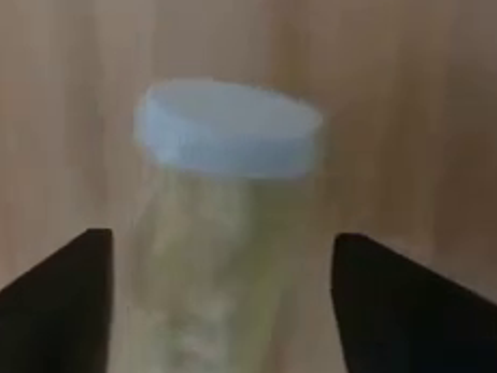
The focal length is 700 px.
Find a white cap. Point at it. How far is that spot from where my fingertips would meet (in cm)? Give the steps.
Where the fingertips would meet: pixel (237, 271), depth: about 11.0 cm
White cap: pixel (222, 130), depth: about 10.0 cm
Forward = object depth - fingertip depth = 10.0 - 11.0 = -1.0 cm
Right of the fingertips: about -0.3 cm
Down from the fingertips: about -2.2 cm
Distance = sqrt(forward^2 + right^2 + down^2) = sqrt((-1.0)^2 + (-0.3)^2 + (-2.2)^2) = 2.4 cm
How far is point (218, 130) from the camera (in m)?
0.100
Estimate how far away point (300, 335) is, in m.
0.113
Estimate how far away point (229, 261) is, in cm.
10.8
